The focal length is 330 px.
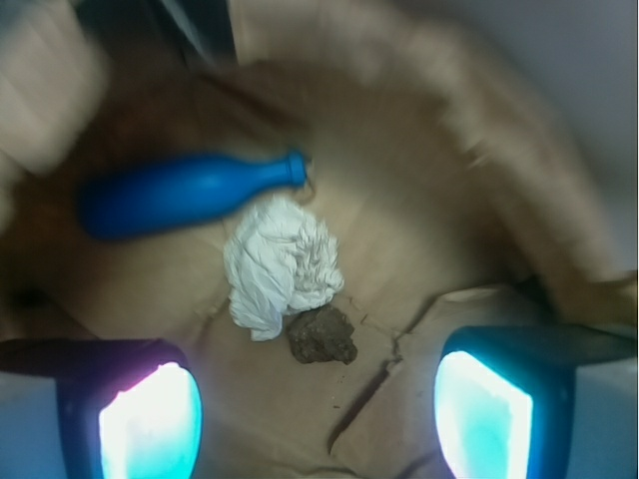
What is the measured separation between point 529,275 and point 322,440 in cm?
16.3

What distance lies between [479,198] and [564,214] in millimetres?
89

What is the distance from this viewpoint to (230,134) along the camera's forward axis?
0.185m

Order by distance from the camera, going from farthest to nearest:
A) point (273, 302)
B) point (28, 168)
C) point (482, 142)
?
point (273, 302)
point (482, 142)
point (28, 168)

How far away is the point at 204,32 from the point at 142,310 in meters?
0.153

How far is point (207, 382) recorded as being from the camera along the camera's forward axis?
19.1 centimetres

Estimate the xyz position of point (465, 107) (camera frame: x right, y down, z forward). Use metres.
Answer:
(0.050, -0.042, 0.098)

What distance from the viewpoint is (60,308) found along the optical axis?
176 mm

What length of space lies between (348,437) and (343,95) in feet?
0.660

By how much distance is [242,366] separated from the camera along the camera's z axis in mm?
193

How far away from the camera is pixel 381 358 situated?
203mm

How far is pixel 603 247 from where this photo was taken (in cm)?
9.8

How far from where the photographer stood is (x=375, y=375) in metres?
0.203

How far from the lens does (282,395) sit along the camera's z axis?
0.647ft

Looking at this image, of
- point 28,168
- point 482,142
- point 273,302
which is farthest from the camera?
point 273,302

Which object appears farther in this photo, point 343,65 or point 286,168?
point 286,168

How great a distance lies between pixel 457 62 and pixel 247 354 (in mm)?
174

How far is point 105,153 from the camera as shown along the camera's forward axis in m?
0.173

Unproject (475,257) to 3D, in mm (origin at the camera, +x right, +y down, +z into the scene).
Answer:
(107, 8, 202)

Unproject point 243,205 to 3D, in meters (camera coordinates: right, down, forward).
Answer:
(-0.033, -0.021, 0.178)
